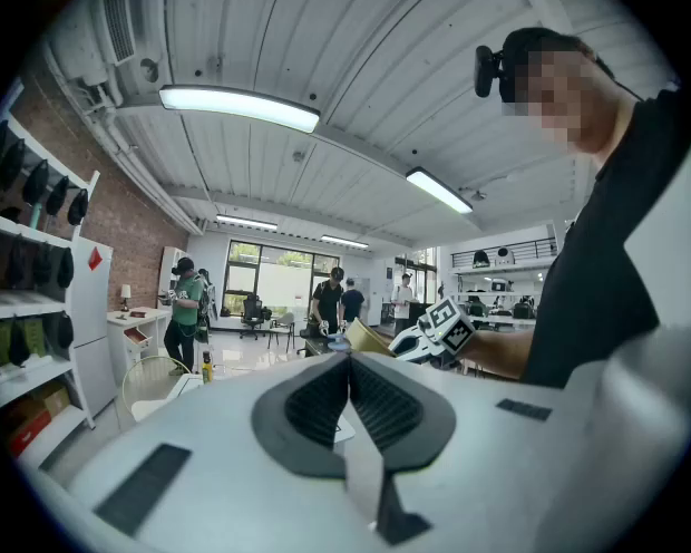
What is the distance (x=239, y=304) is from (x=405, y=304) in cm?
435.7

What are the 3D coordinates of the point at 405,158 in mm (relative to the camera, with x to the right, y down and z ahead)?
(682, -1349, 1630)

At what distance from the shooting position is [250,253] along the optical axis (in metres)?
4.500

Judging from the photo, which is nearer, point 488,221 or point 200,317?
point 200,317

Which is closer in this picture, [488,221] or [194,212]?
[488,221]

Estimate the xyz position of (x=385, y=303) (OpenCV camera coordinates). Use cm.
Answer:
(131.3, 91.3, 547.8)

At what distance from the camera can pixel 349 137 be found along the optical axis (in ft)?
4.476

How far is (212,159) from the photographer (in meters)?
1.612

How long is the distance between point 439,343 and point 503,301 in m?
4.717

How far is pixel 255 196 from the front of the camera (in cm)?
263.1

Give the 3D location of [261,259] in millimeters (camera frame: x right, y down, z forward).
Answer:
(-2468, -500, 4635)

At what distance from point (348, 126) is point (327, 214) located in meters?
2.055

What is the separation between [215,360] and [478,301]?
547.1 centimetres

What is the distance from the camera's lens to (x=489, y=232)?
2.669 meters

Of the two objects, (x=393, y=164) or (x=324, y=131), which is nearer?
(x=324, y=131)

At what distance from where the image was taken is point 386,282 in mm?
5485

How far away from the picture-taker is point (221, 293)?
3908 mm

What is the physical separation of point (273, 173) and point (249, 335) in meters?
3.877

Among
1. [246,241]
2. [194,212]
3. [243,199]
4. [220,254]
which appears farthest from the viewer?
[246,241]

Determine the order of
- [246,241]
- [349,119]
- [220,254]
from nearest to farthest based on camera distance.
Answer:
[349,119]
[220,254]
[246,241]

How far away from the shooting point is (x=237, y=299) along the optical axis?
14.215 ft

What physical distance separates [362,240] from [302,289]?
235.8 cm

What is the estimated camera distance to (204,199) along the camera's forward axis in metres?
2.245
